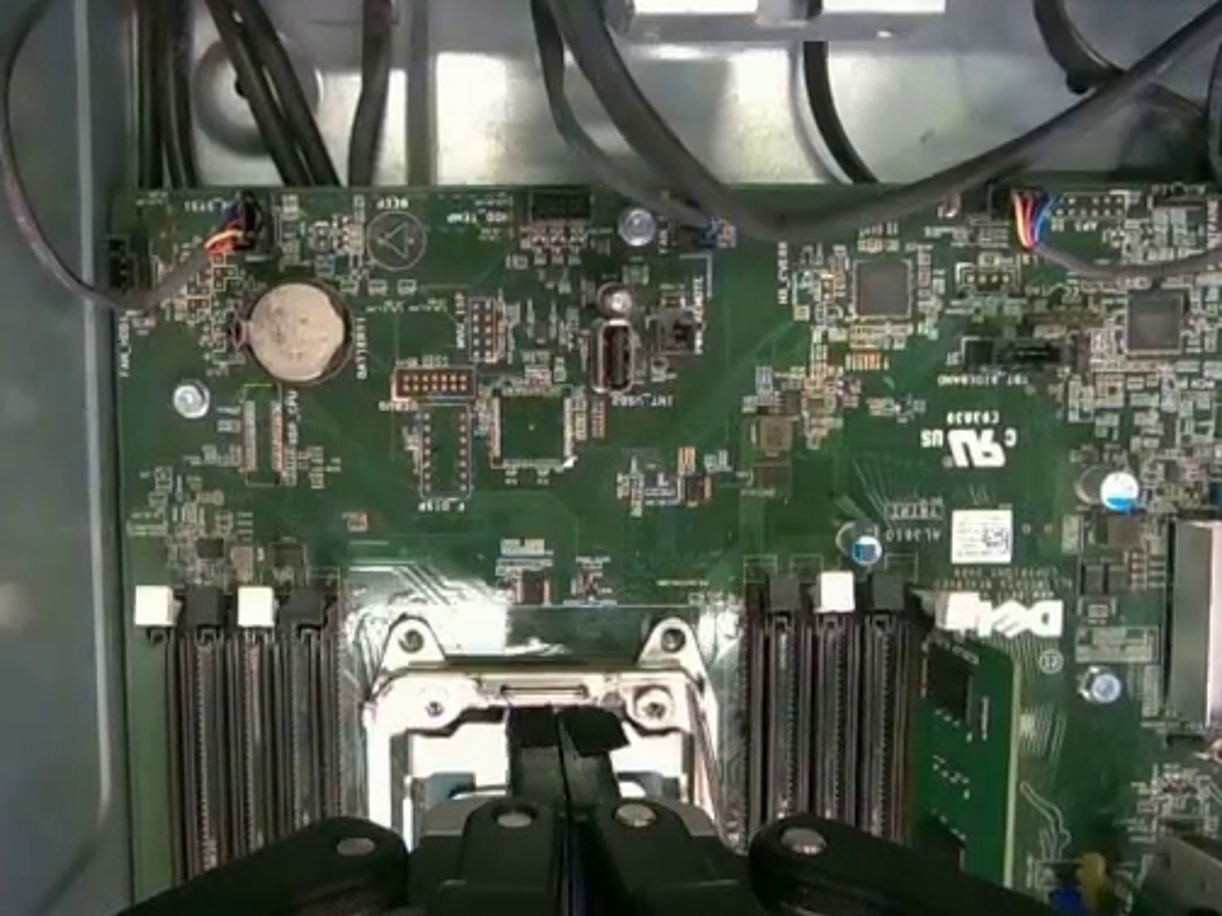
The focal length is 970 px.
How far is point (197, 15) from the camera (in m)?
0.21
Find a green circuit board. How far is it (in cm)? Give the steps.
Pixel: (513, 414)
Edges: (122, 535), (1166, 553)
Span in the image = √((1166 - 122)² + (553 - 535)²) = 1044 px
Real span ≈ 22.5 cm
Depth = focal length · real span / span in the image = 970 · 22.5 / 1044 = 20.9 cm
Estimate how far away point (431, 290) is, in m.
0.20
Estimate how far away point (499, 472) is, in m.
0.20
